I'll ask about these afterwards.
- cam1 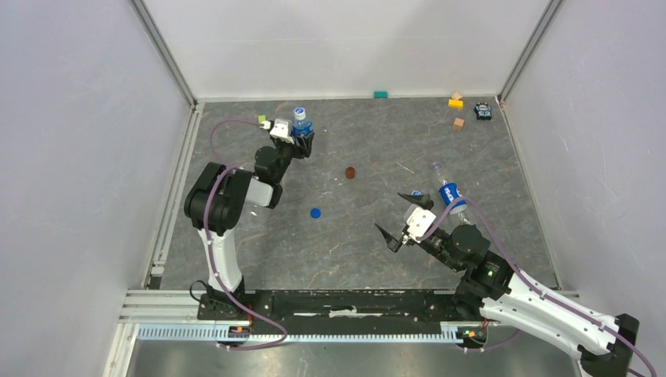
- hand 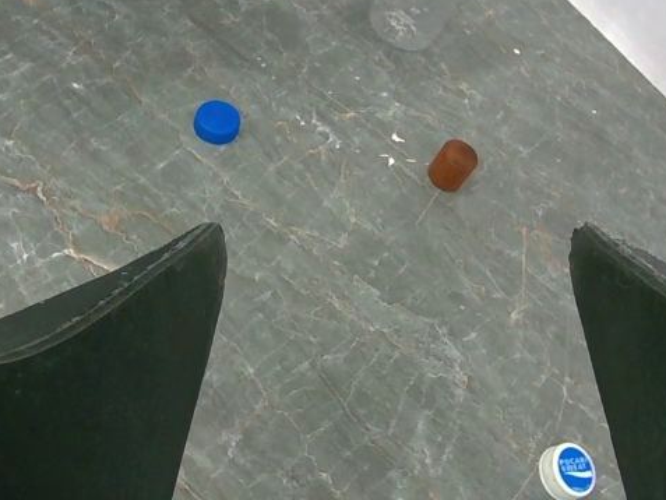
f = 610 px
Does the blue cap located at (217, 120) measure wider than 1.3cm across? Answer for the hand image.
Yep
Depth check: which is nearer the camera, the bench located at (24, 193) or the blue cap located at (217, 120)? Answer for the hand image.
The bench
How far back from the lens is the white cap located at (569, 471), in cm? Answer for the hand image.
34.8cm
